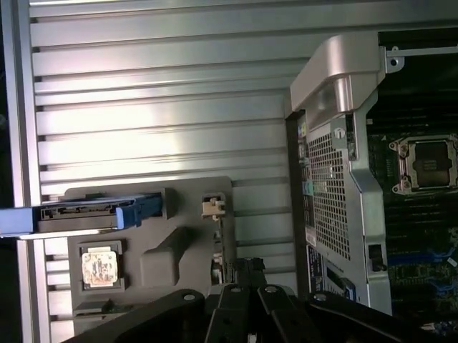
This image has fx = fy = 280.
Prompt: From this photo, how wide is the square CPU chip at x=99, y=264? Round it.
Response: 0.04 m

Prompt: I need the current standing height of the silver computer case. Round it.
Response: 0.17 m

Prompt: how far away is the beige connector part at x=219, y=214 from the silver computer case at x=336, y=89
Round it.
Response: 0.16 m

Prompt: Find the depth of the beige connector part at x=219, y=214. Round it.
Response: 0.29 m

